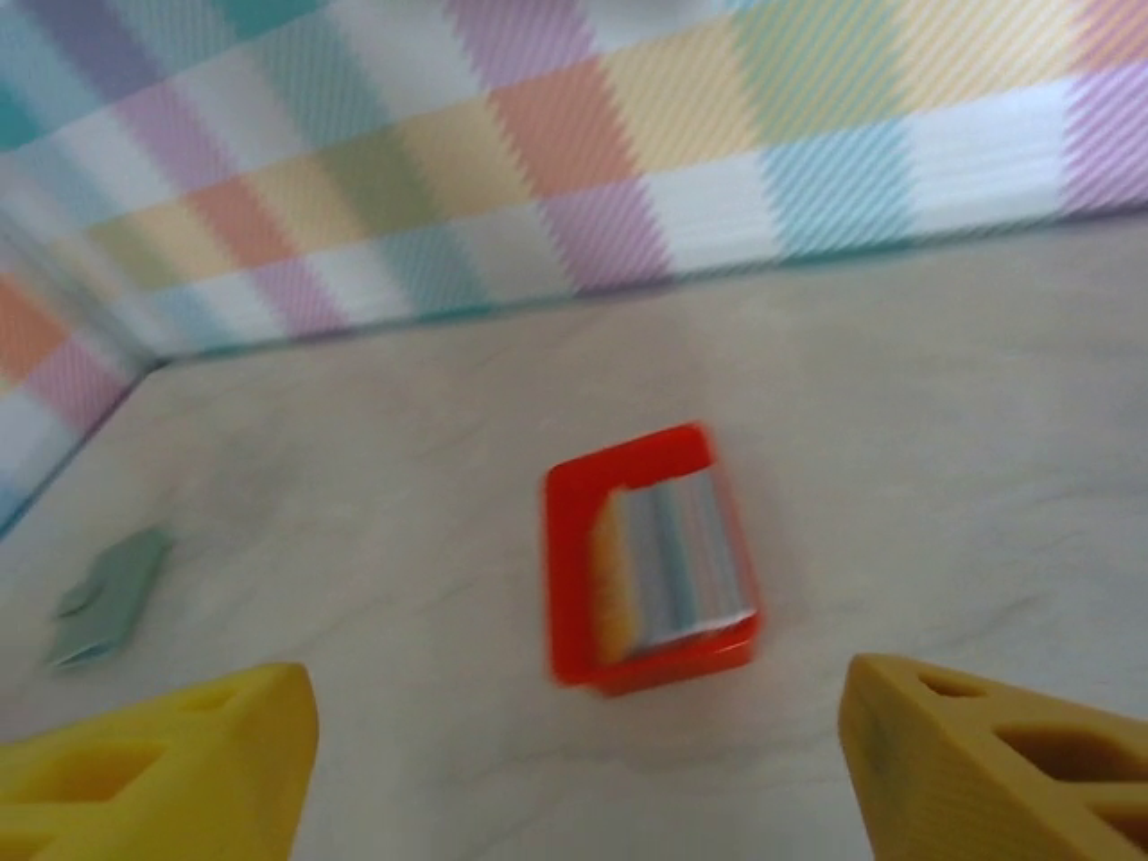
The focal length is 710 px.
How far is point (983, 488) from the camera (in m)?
0.335
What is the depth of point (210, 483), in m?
0.600
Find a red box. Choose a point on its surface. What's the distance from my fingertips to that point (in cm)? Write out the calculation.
Where the fingertips would meet: pixel (577, 699), depth ~ 9.3 cm
Red box: pixel (571, 583), depth ~ 35.7 cm
Ahead = object depth - fingertip depth = 35.7 - 9.3 = 26.4 cm
Right of the fingertips ~ 0.1 cm
Down from the fingertips ~ 4.1 cm
Total distance = sqrt(ahead**2 + right**2 + down**2) = sqrt(26.4**2 + 0.1**2 + 4.1**2) = 26.7 cm
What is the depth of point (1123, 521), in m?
0.300
